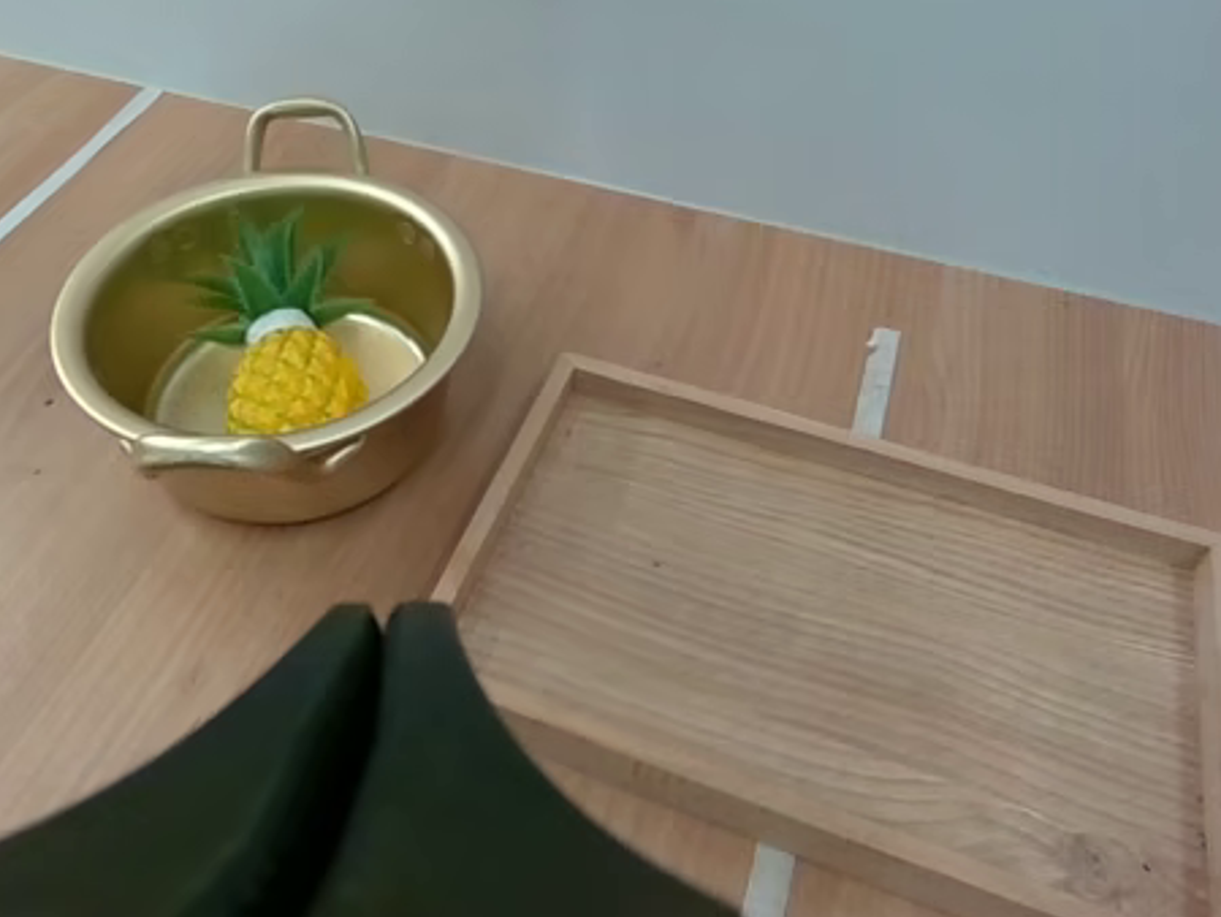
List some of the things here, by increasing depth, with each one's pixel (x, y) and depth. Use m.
- yellow toy pineapple: [291, 373], 0.403 m
- gold metal pot: [123, 321], 0.443 m

